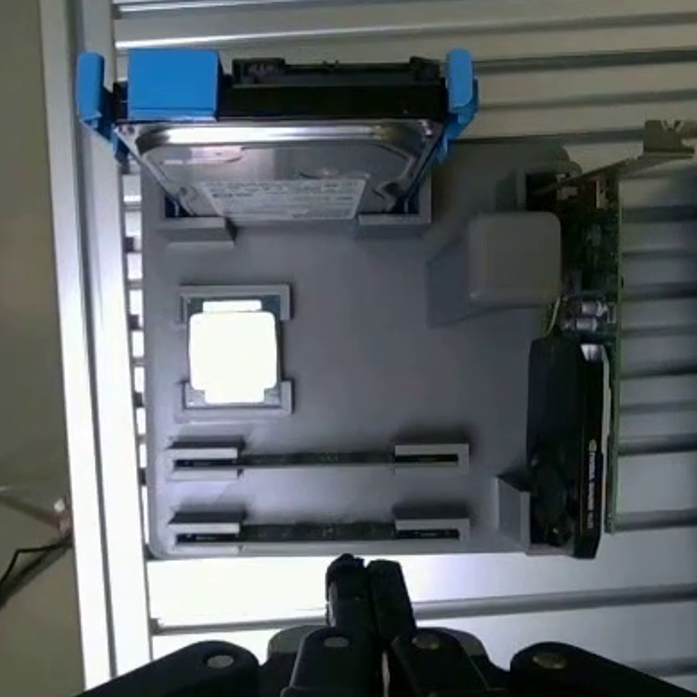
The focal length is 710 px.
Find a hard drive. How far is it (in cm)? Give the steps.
Location: (270, 141)
Endpoints: (108, 136), (453, 136)
Span in pixels = 453 - 108 = 345 px
True span ≈ 10.9 cm
Depth = focal length · true span / span in pixels = 710 · 10.9 / 345 = 22.4 cm
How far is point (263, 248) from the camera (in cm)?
35.5
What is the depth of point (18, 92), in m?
1.208
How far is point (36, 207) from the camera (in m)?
1.212
